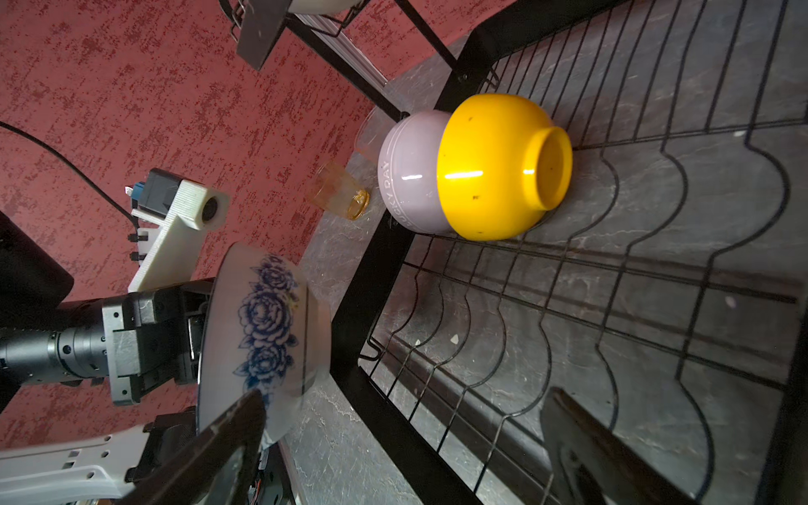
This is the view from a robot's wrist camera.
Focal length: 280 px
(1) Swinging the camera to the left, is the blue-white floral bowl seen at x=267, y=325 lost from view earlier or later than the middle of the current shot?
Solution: later
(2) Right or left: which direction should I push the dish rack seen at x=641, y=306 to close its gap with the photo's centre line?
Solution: left
